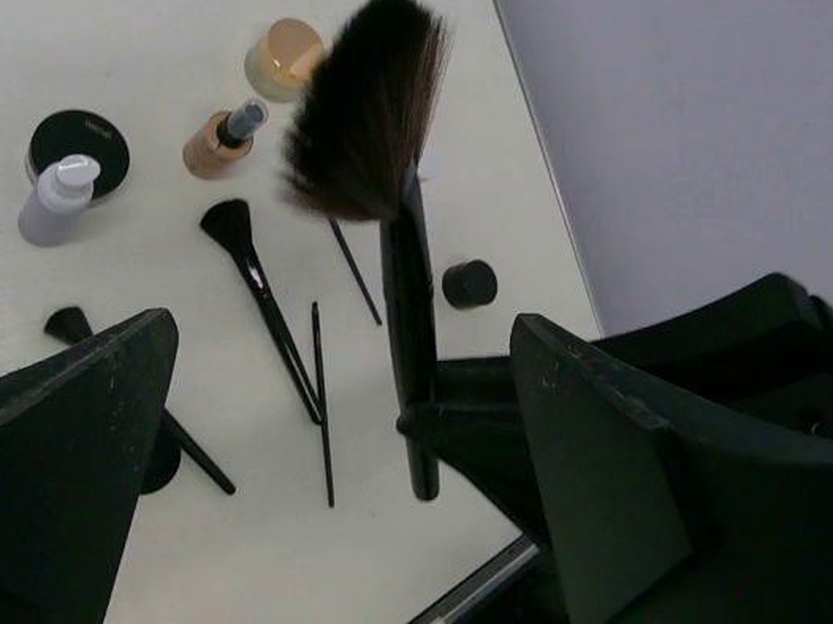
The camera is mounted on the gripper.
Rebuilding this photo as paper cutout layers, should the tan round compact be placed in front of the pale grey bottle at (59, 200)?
no

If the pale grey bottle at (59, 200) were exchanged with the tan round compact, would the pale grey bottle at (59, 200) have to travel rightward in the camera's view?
yes

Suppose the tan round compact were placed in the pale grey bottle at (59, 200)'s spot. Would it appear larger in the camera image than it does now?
yes

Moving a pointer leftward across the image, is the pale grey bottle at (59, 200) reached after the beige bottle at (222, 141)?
yes

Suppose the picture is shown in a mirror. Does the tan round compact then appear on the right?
yes

